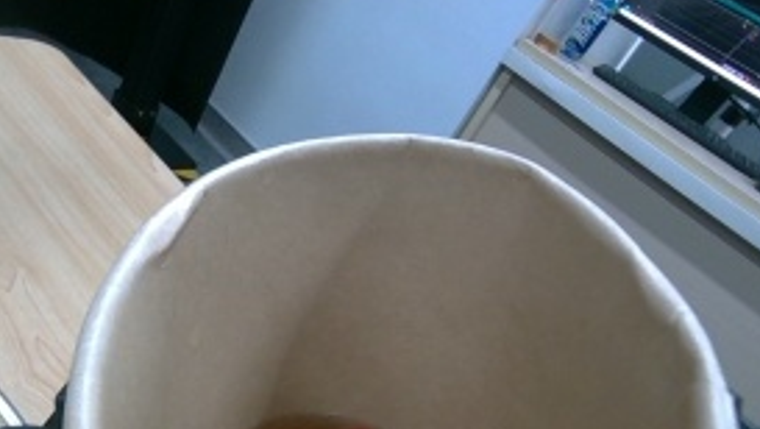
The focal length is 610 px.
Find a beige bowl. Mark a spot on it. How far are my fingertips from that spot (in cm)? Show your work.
Where the fingertips would meet: pixel (363, 327), depth ≈ 11.2 cm
Beige bowl: pixel (385, 282), depth ≈ 11.8 cm
Ahead = object depth − fingertip depth = 11.8 − 11.2 = 0.6 cm
Right of the fingertips ≈ 0.5 cm
Down from the fingertips ≈ -0.8 cm
Straight-line distance = √(ahead² + right² + down²) = √(0.6² + 0.5² + (-0.8)²) = 1.1 cm
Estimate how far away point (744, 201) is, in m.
1.10
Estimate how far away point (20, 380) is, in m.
0.31
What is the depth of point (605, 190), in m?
1.25
